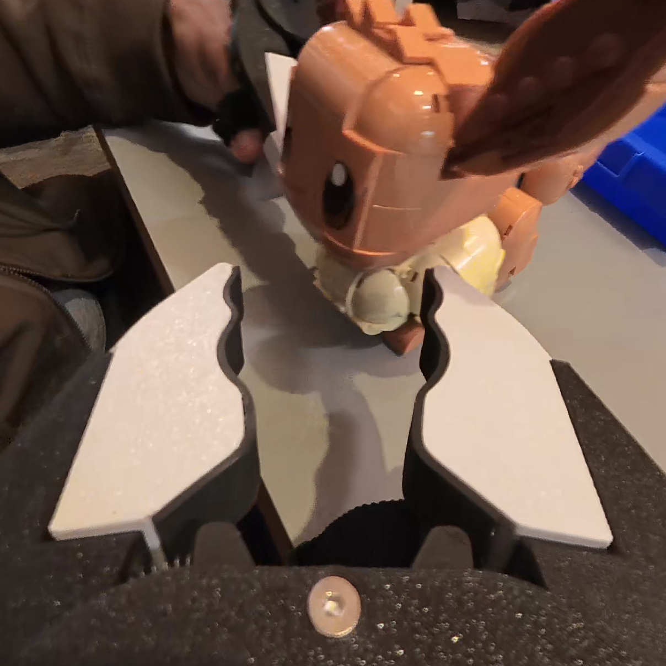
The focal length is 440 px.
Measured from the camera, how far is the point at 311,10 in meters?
0.214

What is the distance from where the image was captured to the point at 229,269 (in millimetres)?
119

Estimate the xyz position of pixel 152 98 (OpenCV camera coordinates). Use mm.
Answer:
(-122, -160, 289)

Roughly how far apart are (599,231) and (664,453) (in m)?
0.168

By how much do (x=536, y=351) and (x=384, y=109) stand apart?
0.213 feet

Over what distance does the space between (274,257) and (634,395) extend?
0.646 ft

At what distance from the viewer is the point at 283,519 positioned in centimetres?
16.4

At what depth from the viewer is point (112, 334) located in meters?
0.380

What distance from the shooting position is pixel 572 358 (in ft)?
0.751

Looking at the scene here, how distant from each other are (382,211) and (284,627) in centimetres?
9.6

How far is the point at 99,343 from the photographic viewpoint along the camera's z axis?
35.0cm

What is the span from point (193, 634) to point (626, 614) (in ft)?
0.166

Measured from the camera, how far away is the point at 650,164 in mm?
280

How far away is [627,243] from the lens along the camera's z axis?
301mm

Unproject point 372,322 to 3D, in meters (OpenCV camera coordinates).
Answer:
(0.015, -0.005, 0.162)

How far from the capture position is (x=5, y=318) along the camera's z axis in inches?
10.21

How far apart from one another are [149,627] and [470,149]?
10.7cm

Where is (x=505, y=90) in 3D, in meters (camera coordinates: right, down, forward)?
(0.038, -0.054, 0.093)
